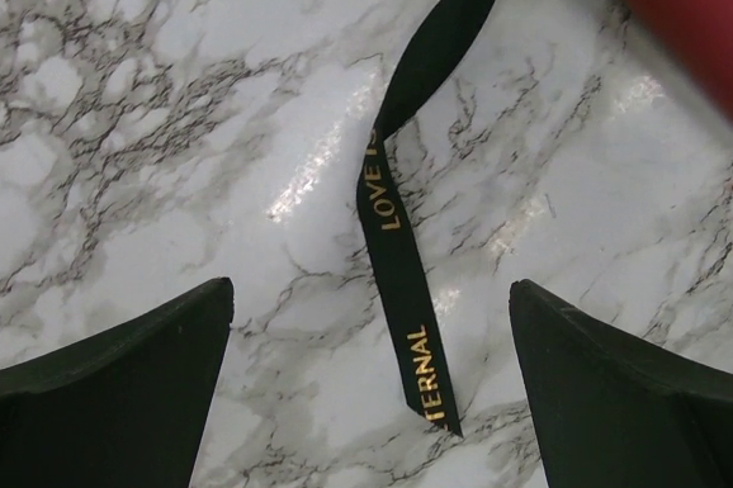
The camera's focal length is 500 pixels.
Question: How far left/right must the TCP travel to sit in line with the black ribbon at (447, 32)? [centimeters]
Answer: 3.1 to the right

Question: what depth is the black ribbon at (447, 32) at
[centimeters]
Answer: 21.0

